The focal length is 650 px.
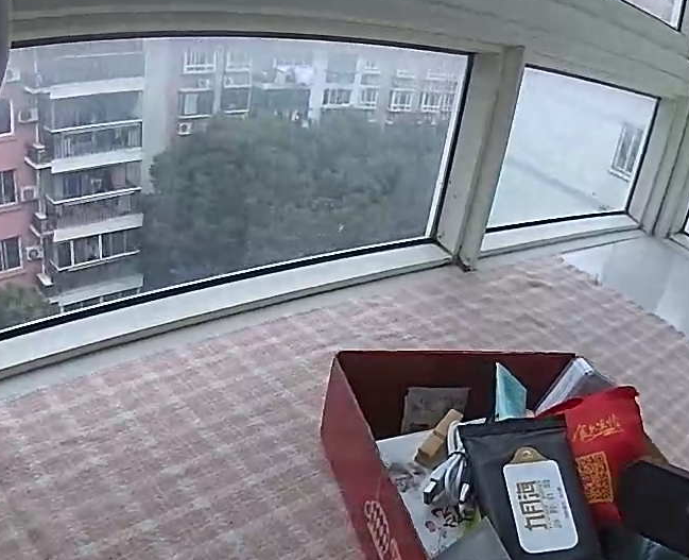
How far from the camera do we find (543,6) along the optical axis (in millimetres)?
797

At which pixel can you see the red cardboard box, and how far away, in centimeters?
(378, 531), 41.7 centimeters

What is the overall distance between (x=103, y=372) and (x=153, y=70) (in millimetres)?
296

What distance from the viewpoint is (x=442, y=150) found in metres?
0.909

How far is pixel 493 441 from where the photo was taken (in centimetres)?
43.7

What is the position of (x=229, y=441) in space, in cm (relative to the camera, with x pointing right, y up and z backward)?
(-9.7, -13.6, -53.4)

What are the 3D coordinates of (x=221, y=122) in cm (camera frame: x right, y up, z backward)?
(-12.2, 16.7, -66.1)

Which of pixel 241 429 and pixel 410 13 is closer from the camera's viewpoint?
pixel 241 429

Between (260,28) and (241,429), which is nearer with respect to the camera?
(241,429)

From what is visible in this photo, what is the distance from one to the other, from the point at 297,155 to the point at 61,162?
0.277m

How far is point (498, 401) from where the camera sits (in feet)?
1.664

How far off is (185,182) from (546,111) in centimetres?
65.2

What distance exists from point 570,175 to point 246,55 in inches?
29.47

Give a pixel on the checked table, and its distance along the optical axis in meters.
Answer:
[203, 521], 0.448 meters

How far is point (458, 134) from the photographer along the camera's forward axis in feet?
2.955

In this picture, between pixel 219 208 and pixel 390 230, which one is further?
pixel 390 230

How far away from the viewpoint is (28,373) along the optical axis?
0.565 metres

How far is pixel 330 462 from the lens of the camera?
1.718ft

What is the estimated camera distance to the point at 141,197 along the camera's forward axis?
637 millimetres
